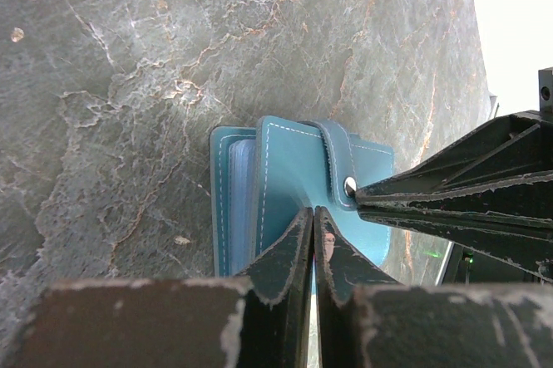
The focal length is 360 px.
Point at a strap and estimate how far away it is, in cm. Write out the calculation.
Pixel: (335, 135)
Opposite edges: (322, 119), (355, 208)
Apparent size = √((355 − 322)² + (208 − 119)²) = 95 px
Physical size ≈ 4.4 cm
Depth = focal length × physical size / apparent size = 360 × 4.4 / 95 = 16.7 cm
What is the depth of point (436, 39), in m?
0.338
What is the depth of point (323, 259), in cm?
9.0
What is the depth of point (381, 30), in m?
0.247
